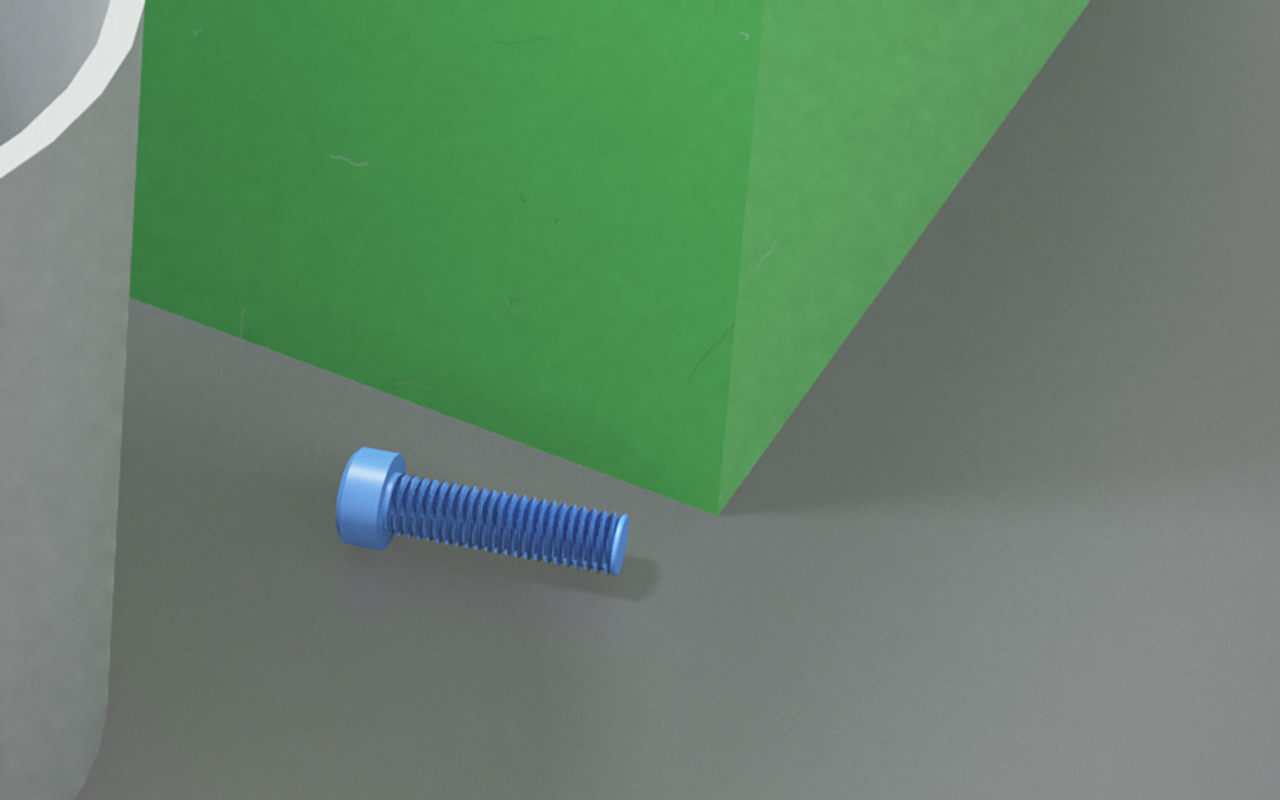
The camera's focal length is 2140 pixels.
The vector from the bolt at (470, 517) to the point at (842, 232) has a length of 66 mm.
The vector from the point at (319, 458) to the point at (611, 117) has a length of 66 mm.
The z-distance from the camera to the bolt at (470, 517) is 264 mm.
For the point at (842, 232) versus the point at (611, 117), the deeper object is the point at (842, 232).
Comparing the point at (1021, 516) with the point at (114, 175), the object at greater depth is the point at (1021, 516).
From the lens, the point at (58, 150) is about 175 mm away.
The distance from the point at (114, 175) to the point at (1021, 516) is 138 mm.
